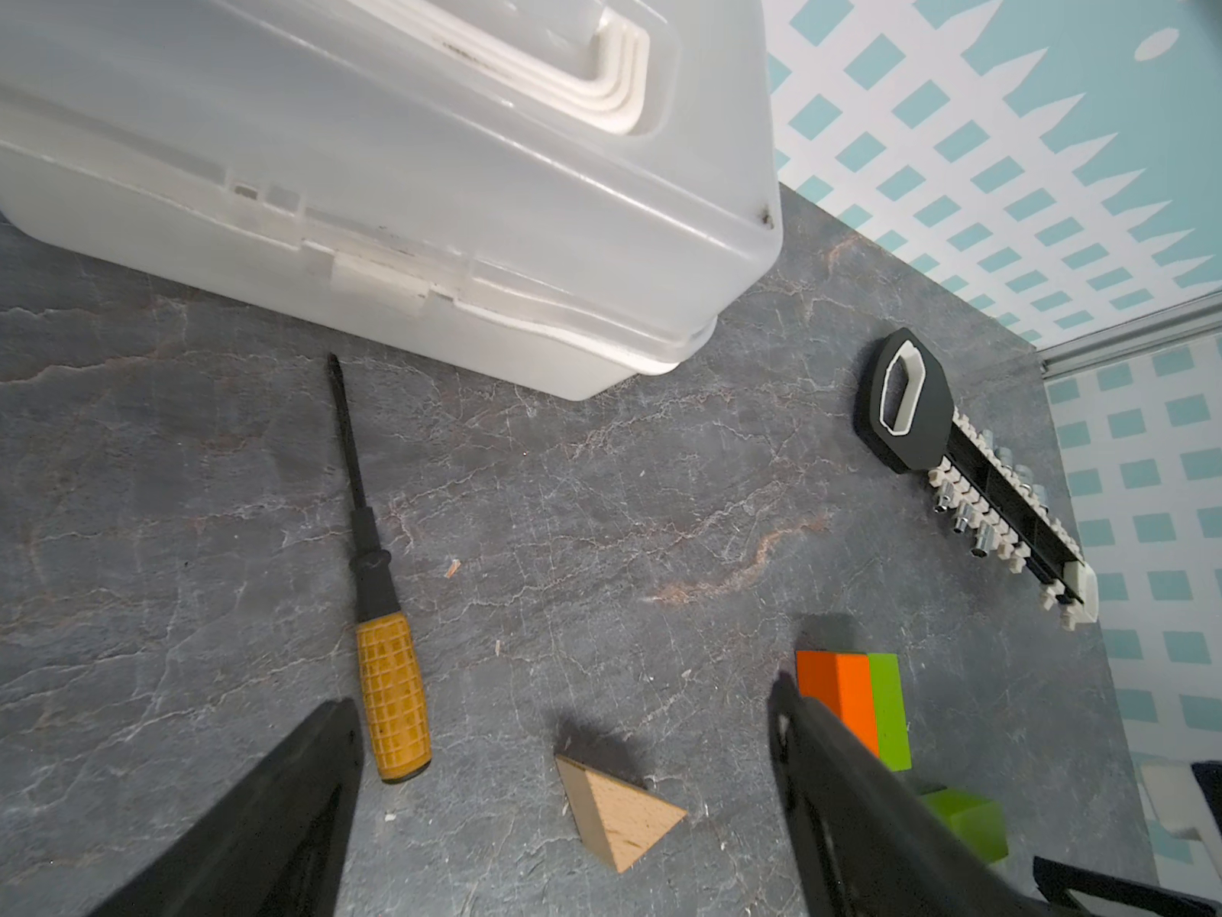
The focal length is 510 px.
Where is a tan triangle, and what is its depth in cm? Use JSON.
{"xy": [622, 819], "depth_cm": 21.2}
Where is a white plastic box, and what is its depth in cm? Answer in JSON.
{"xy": [484, 183], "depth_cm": 14.7}
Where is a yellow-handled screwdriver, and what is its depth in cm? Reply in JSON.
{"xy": [392, 685], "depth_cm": 19.1}
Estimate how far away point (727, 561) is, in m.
0.312
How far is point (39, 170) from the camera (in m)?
0.144
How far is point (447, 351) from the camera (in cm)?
23.6
